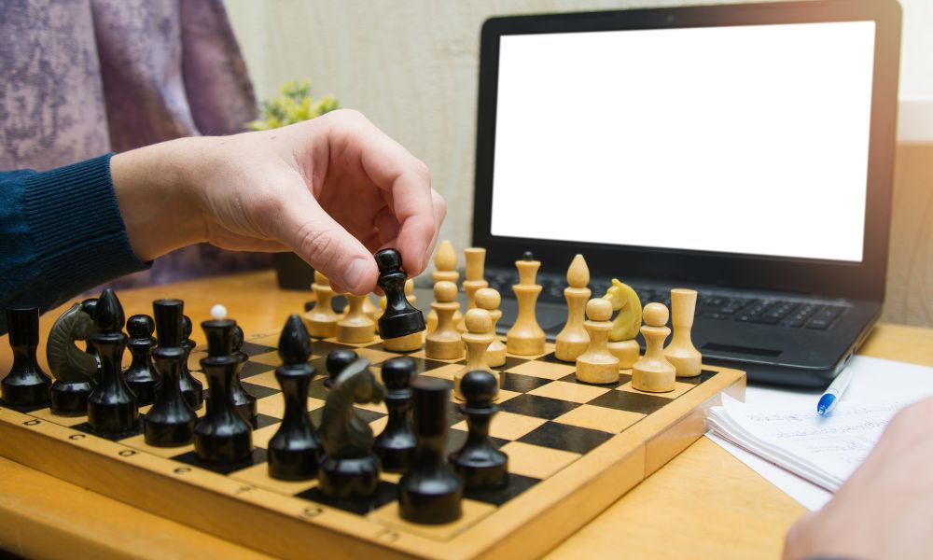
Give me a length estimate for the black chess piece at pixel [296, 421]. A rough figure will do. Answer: 7 centimetres
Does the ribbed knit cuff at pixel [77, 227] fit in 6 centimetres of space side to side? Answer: nope
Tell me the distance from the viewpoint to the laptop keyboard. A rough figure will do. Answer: 88 centimetres
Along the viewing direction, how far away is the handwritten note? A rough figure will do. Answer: 63 centimetres
